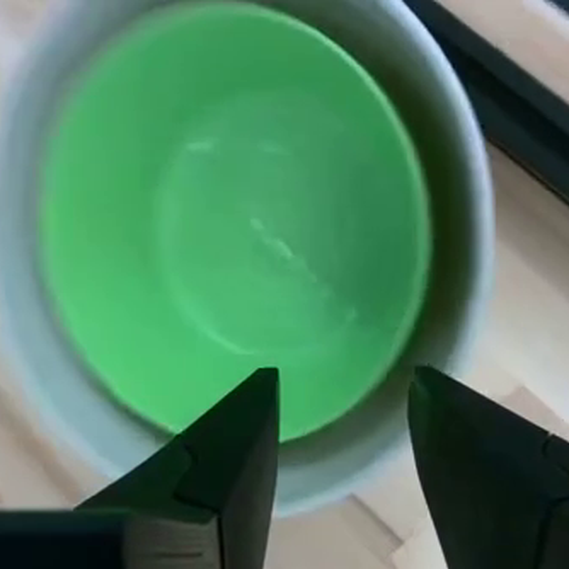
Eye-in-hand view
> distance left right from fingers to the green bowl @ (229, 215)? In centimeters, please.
left: 3.7 centimeters
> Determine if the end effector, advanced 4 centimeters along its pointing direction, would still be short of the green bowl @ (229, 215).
yes
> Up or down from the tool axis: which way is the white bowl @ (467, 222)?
up
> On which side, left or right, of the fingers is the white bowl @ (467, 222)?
right
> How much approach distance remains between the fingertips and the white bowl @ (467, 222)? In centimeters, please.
2.3 centimeters
